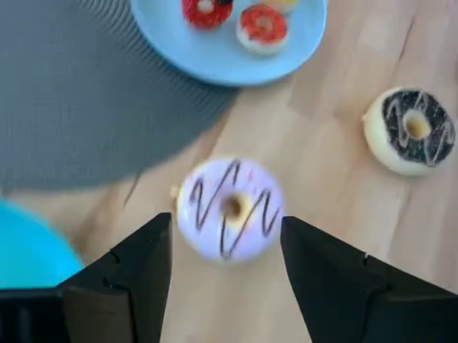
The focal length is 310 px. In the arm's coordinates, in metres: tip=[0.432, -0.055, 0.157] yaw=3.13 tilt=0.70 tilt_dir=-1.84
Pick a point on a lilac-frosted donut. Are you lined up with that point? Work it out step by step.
Lilac-frosted donut: pixel (229, 209)
Going straight down, the gripper lands at: (178, 257)
Gap right in the image ≈ 0.037 m
Gap up in the image ≈ 0.035 m
Image right, in the arm's axes = (cos(yaw), sin(yaw)) = (cos(3.13), sin(3.13)) = (-1.000, 0.012)
Image up, in the arm's axes = (-sin(yaw), cos(yaw)) = (-0.012, -1.000)
Move = gap right · image right + gap up · image up = 0.037 · (-1.000, 0.012) + 0.035 · (-0.012, -1.000) = (-0.037, -0.035) m
New position = tip + move = (0.432, -0.055) + (-0.037, -0.035) = (0.395, -0.090) m
Length of the move = √((-0.037)² + (-0.035)²) = 0.051 m
Lined up (within 0.02 m)? 0.051 ≥ 0.02, so no
